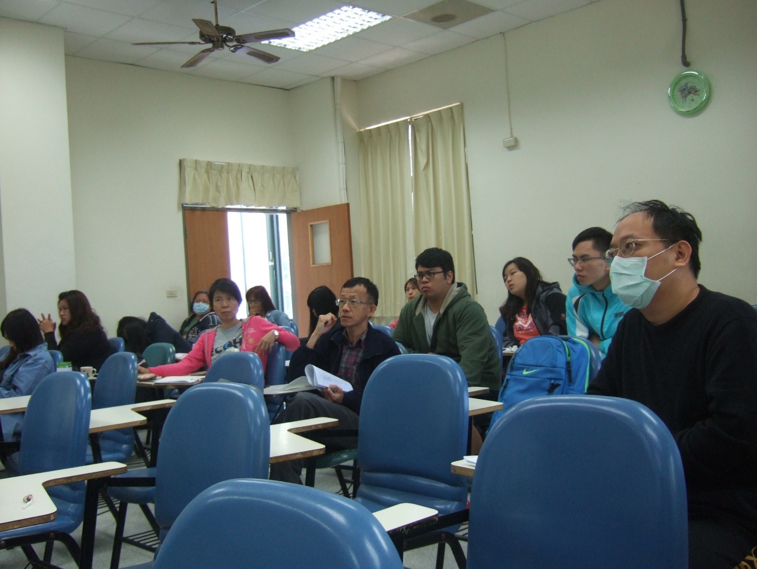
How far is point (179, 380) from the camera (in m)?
3.91
